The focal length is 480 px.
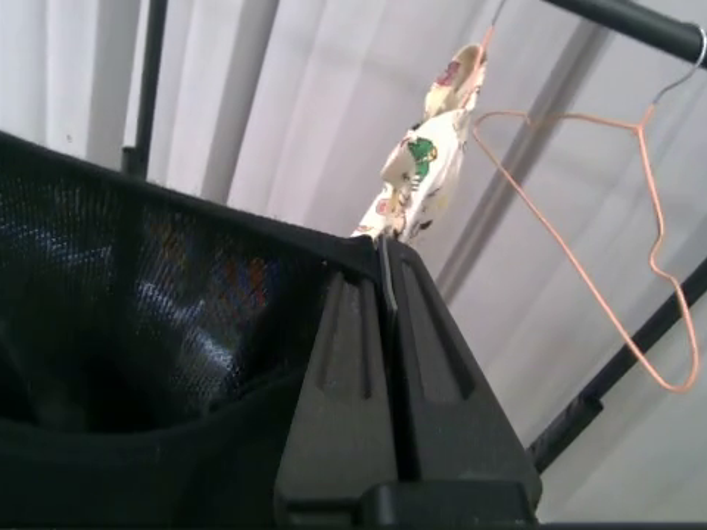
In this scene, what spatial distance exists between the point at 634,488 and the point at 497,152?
0.71 metres

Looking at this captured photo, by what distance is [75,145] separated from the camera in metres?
1.17

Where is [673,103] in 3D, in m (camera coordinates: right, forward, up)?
(0.463, 0.701, 0.234)

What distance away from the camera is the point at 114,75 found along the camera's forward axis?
1.06 m

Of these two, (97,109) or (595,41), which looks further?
(97,109)

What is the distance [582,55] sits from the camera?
746 mm

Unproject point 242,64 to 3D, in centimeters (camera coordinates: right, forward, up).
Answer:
(-23.0, 96.5, 41.3)

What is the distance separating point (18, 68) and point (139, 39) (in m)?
0.39

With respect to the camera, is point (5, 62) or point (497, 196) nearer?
point (497, 196)

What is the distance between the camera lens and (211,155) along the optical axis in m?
1.08

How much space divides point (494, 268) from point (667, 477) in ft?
1.66

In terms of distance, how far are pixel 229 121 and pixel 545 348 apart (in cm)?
81.1

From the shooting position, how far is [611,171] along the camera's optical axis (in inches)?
30.65

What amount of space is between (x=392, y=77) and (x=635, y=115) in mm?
393

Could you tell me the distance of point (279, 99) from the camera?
0.96 m

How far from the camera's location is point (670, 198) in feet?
2.48

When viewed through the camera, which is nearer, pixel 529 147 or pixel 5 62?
pixel 529 147

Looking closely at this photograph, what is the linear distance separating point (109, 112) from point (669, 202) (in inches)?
45.58

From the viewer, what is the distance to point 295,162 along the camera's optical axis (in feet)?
3.27

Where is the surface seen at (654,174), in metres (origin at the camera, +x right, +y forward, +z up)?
(0.467, 0.752, 0.141)

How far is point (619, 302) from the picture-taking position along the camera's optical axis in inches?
33.40
